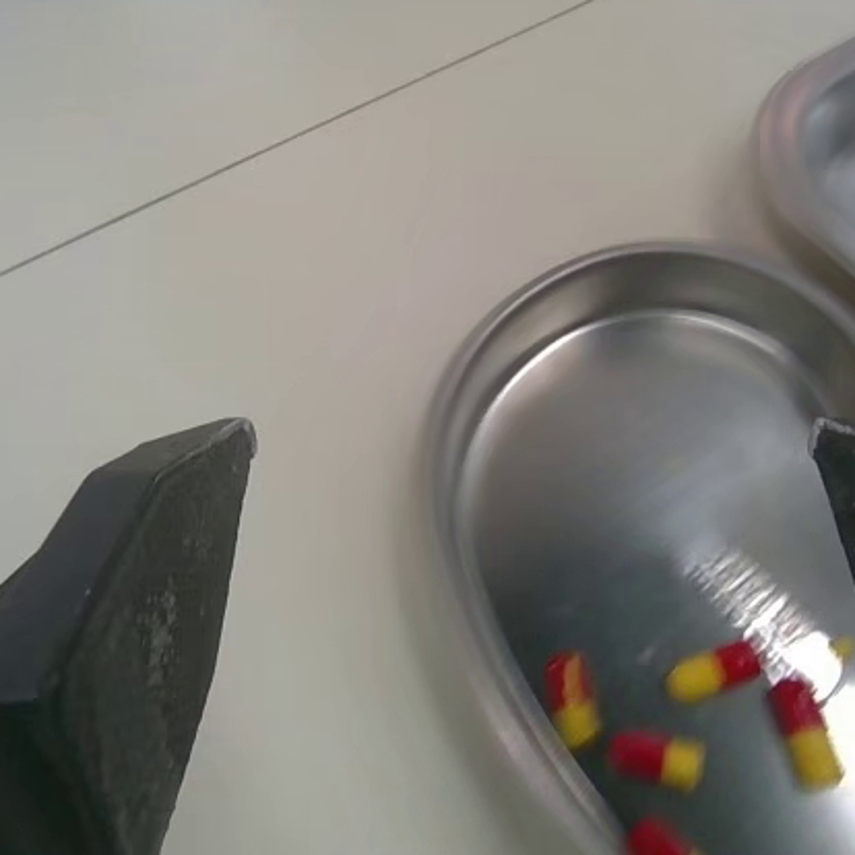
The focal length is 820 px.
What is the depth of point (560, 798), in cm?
14.7
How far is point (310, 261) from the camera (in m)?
0.250
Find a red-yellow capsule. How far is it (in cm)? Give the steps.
Pixel: (703, 676)
Opposite edges: (668, 689), (754, 655)
Apparent size = √((754 − 668)² + (689 − 655)²) = 92 px
Real size ≈ 2.0 cm
Distance from the camera = focal length × real size / apparent size = 820 × 2.0 / 92 = 17.8 cm
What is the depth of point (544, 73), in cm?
28.4
